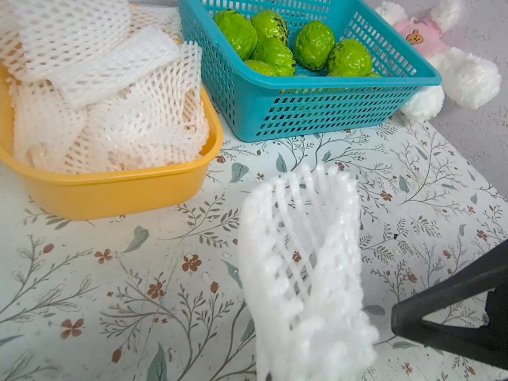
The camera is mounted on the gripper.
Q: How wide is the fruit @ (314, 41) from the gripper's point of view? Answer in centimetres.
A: Looks like 6.1 centimetres.
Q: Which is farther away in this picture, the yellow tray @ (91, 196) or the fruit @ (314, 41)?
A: The fruit.
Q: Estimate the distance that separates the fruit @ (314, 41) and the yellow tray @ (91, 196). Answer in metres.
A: Roughly 0.412 metres in a straight line.
